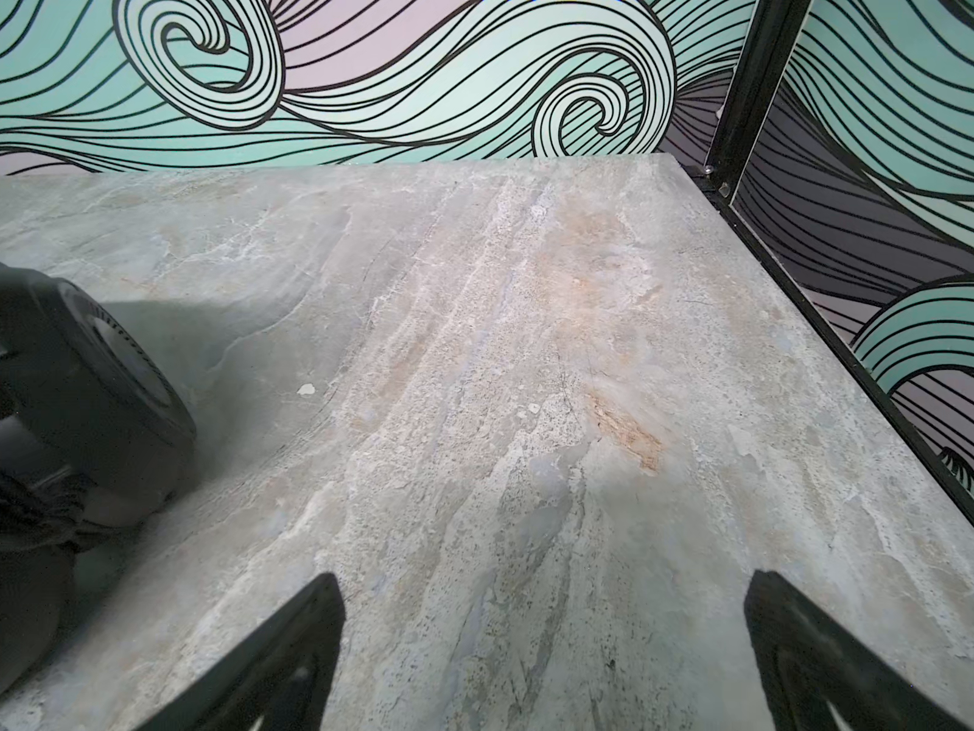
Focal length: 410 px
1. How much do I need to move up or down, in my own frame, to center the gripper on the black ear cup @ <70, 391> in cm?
up by 2.0
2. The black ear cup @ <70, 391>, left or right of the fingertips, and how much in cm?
left by 15.0
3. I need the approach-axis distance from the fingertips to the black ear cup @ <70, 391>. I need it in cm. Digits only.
5.3
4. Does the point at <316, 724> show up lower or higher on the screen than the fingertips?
lower
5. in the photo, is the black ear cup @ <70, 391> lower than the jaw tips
no
